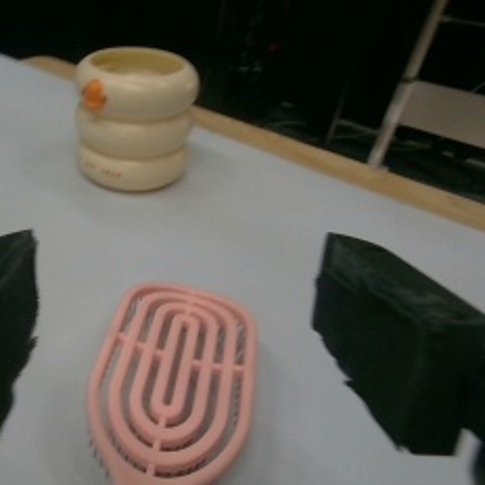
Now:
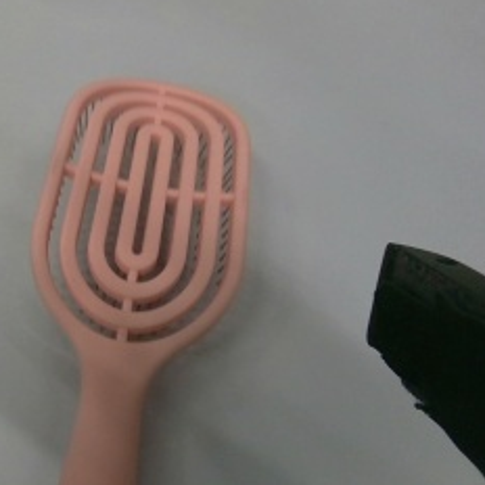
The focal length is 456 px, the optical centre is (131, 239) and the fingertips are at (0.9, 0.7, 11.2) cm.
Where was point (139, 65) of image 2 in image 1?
[175, 277]
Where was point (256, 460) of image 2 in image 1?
out of view
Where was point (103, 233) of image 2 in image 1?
[141, 389]
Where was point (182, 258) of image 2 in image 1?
[202, 412]
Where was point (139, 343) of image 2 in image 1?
[163, 479]
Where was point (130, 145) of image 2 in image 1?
[167, 326]
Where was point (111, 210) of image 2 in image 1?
[149, 373]
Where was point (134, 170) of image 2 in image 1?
[168, 344]
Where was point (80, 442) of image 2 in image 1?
out of view
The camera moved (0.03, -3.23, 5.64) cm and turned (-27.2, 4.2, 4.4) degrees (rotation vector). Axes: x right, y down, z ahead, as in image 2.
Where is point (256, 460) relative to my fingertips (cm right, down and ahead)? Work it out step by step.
Match in image 1: out of view, so can't triangulate
Depth by eye ~ 15.9 cm
Right of the camera = (x - centre x) * depth / focal length = (256 - 131) * 15.9 / 456 = 4.4 cm
Down from the camera = (y - centre y) * depth / focal length = (460 - 239) * 15.9 / 456 = 7.7 cm
Offset = (right, down, depth) - fingertips = (4.4, 7.7, 15.9) - (0.9, 0.7, 11.2) = (3.5, 7.0, 4.7) cm
If I closed now, would that point be between the fingertips? no
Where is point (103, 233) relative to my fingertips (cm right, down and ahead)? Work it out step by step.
Match in image 1: (141, 389)
Lens distortion: small
Without the rotation = (141, 389) rotated by (27.2, -4.2, -4.4) degrees = (110, 167)
Disparity in y = 167 - 233 = -66 px
Pixels from centre = 167 - 239 = -72 px
Depth = (focal length * move down - pixels from centre * move ahead) / disparity = (456 * (-3.23) - (-72) * 5.64) / (-66) = (-1472.88 - (-406.08)) / (-66) = -1066.8 / (-66) = 16.2 cm
Right of the camera = (x - centre x) * depth / focal length = (103 - 131) * 16.2 / 456 = -1.0 cm
Down from the camera = (y - centre y) * depth / focal length = (233 - 239) * 16.2 / 456 = -0.2 cm
Offset = (right, down, depth) - fingertips = (-1.0, -0.2, 16.2) - (0.9, 0.7, 11.2) = (-1.9, -0.9, 5.0) cm
If I closed now, would that point be between the fingertips? no
